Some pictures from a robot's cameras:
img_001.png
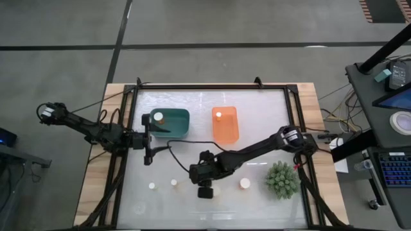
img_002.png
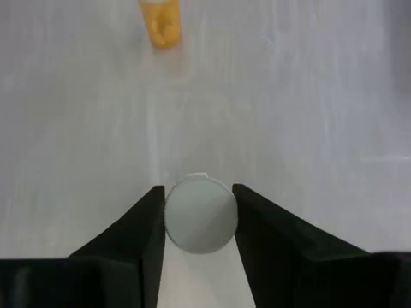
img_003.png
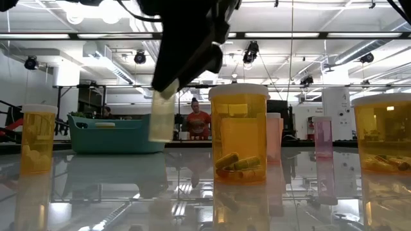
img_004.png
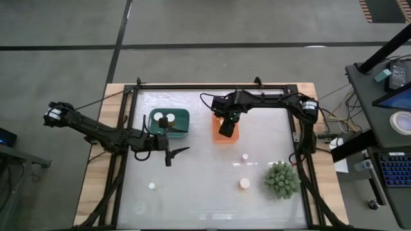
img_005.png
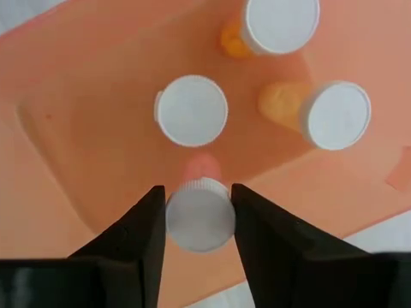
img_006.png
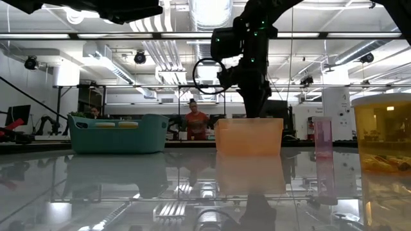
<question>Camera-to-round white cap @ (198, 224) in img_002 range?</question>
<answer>The round white cap @ (198, 224) in img_002 sits about 94mm away.</answer>
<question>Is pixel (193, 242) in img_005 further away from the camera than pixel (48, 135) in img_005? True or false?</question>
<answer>False</answer>
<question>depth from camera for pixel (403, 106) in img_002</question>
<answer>I'd say 191mm.</answer>
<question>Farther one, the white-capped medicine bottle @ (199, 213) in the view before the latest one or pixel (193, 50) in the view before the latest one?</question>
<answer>I'd go with pixel (193, 50) in the view before the latest one.</answer>
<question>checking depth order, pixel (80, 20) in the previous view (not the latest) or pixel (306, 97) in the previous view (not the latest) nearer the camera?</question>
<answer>Pixel (306, 97) in the previous view (not the latest) is nearer the lens.</answer>
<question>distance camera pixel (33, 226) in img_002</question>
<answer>Looks like 174mm.</answer>
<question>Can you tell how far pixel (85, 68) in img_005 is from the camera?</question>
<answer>I'd estimate 154mm.</answer>
